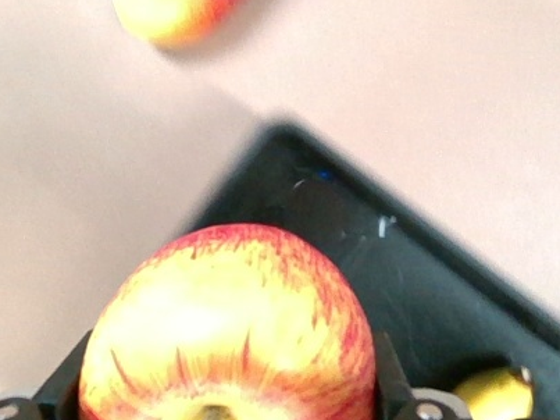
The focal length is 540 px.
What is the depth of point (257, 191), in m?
0.333
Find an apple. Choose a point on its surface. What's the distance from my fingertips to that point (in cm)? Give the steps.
Where the fingertips would meet: at (236, 371), depth ≈ 16.4 cm
Apple: at (223, 315), depth ≈ 11.0 cm
Forward = object depth − fingertip depth = 11.0 − 16.4 = -5.4 cm
Right of the fingertips ≈ 0.1 cm
Down from the fingertips ≈ -3.2 cm
Straight-line distance = √(forward² + right² + down²) = √((-5.4)² + 0.1² + (-3.2)²) = 6.3 cm
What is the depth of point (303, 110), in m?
0.329
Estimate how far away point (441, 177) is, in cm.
31.9
